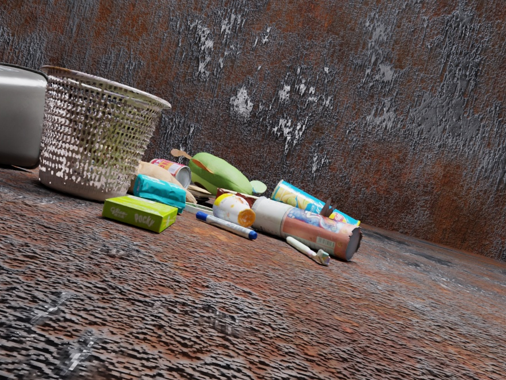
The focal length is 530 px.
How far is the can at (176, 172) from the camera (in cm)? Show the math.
Edge pixels: (152, 159), (188, 186)
Physical span across the view ~ 10.8 cm
Apparent span = sqrt((188 - 152)**2 + (186 - 159)**2) = 45 px
Depth = focal length * physical span / apparent span = 530 * 10.8 / 45 = 127.2 cm
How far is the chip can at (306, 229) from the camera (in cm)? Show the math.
Edge pixels: (251, 208), (360, 243)
Physical span across the view ~ 22.5 cm
Apparent span = sqrt((360 - 251)**2 + (243 - 208)**2) = 114 px
Depth = focal length * physical span / apparent span = 530 * 22.5 / 114 = 104.6 cm
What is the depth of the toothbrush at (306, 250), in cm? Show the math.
Edge pixels: (287, 236), (329, 262)
Physical span across the view ~ 8.8 cm
Apparent span = sqrt((329 - 287)**2 + (262 - 236)**2) = 49 px
Depth = focal length * physical span / apparent span = 530 * 8.8 / 49 = 95.2 cm
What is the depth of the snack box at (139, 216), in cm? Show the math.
Edge pixels: (104, 202), (174, 222)
Physical span across the view ~ 11.0 cm
Apparent span = sqrt((174 - 104)**2 + (222 - 202)**2) = 73 px
Depth = focal length * physical span / apparent span = 530 * 11.0 / 73 = 79.9 cm
